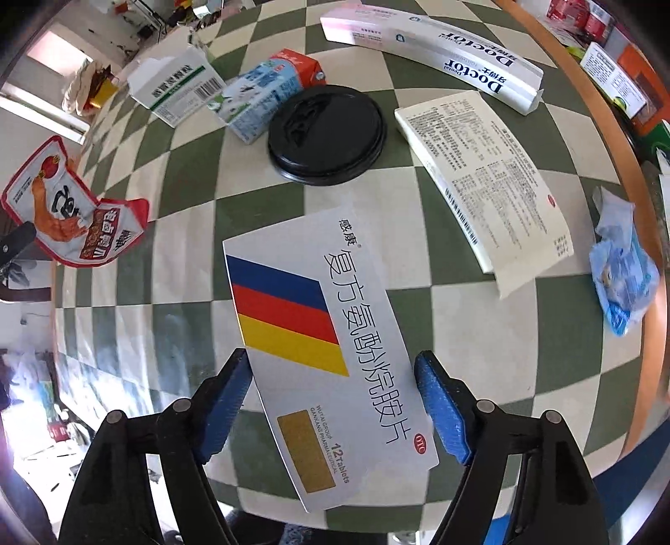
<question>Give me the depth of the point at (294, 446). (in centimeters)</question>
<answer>~9.5cm</answer>
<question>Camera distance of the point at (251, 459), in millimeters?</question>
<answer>~150mm</answer>
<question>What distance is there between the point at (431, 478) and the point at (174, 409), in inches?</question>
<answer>~6.2in</answer>
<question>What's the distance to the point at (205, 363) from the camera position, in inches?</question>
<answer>~6.6in</answer>
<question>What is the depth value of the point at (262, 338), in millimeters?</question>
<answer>~109mm</answer>
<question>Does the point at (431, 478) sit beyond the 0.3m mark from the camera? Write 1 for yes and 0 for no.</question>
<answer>0</answer>
